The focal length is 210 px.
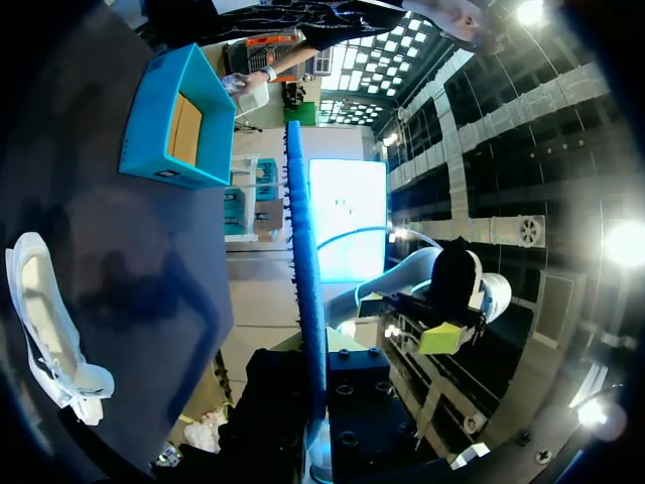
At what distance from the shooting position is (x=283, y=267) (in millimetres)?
2149

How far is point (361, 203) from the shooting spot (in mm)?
1752

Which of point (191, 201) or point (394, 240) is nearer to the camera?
point (191, 201)

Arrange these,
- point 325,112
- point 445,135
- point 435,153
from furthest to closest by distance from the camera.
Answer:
point 325,112
point 435,153
point 445,135

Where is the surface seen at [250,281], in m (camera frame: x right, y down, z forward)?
(-0.740, 0.366, 2.143)

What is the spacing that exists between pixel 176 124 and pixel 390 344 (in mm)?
7915

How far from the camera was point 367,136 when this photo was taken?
7.116 m

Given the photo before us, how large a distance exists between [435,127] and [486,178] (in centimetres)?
219.1

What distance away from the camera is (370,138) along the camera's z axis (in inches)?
280.67

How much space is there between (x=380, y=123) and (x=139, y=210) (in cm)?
849.2

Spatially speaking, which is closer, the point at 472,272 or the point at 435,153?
the point at 472,272

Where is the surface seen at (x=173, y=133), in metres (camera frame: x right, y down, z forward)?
(-0.423, -0.327, 0.441)

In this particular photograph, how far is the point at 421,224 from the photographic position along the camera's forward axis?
570.6 cm

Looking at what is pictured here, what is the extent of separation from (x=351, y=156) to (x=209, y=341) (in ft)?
7.968

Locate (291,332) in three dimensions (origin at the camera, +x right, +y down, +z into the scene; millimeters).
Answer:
(-311, 916, 2153)

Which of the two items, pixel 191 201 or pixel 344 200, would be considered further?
pixel 344 200

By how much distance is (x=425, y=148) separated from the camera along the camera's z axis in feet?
16.816

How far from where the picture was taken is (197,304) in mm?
640

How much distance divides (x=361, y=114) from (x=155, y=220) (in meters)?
8.166

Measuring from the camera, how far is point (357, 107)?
6.488m

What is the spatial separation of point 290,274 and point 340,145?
1.654 m

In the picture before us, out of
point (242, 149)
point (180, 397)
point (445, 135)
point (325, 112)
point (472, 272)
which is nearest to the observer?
point (472, 272)

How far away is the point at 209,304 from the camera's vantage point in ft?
2.419
